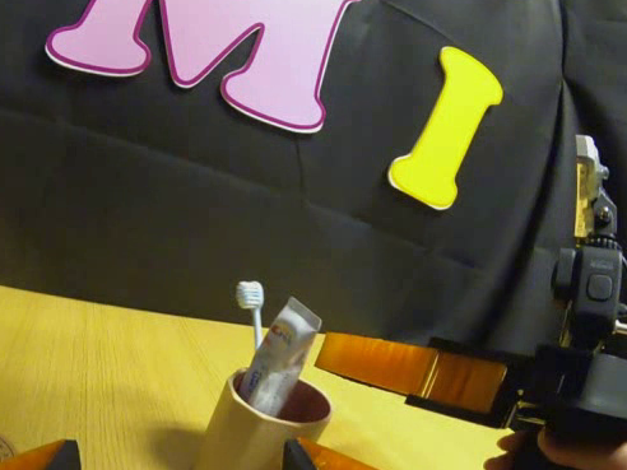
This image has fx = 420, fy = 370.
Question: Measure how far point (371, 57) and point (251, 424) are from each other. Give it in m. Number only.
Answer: 0.544

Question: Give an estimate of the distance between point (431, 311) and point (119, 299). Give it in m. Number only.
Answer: 0.596

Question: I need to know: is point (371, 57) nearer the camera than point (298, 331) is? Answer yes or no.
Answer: no

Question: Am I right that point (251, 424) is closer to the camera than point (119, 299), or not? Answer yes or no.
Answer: yes

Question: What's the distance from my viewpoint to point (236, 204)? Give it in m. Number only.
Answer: 0.525

